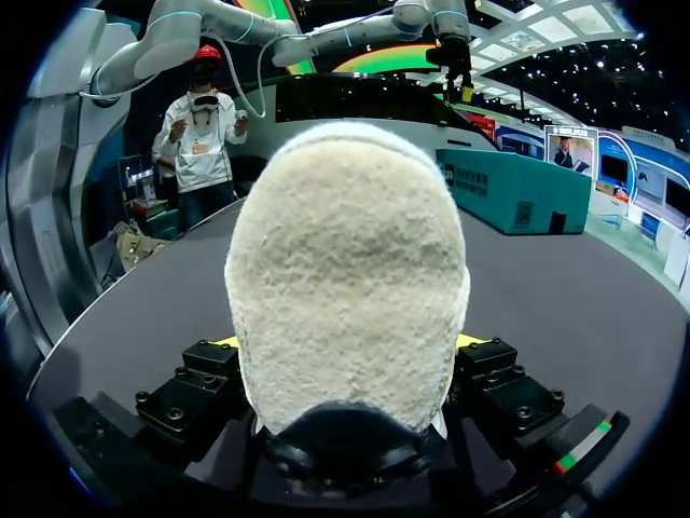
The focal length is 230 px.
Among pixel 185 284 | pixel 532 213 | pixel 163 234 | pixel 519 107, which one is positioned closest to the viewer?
pixel 185 284

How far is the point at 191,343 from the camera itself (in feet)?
0.446

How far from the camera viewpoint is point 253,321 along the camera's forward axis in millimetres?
48

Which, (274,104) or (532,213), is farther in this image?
(274,104)

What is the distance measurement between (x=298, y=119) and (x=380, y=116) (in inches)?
35.69

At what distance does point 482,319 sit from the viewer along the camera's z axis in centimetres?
15.5

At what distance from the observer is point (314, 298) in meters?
0.046

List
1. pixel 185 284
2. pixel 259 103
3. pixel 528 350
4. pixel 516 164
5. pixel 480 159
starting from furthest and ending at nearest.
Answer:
pixel 259 103 → pixel 480 159 → pixel 516 164 → pixel 185 284 → pixel 528 350

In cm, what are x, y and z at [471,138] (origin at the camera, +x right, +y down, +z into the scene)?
(149.6, -134.8, 229.2)

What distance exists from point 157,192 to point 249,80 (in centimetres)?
205.4

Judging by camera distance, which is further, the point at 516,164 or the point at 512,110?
the point at 512,110

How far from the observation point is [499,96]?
12.237 feet

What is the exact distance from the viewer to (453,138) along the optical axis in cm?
229.4

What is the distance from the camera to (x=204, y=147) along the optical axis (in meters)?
0.958

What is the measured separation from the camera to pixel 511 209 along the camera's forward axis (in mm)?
311

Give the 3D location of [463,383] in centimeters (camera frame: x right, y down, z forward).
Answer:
(4.2, 5.0, 6.7)

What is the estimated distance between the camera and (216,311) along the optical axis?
17.6 cm

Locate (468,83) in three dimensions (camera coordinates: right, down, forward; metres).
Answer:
(0.277, -0.385, 0.377)

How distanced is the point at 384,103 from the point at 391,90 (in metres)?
0.202

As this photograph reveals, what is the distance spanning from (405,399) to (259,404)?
0.040m

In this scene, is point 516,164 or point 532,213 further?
point 532,213

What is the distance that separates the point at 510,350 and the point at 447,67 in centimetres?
67.5

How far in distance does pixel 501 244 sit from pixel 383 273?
33.2cm
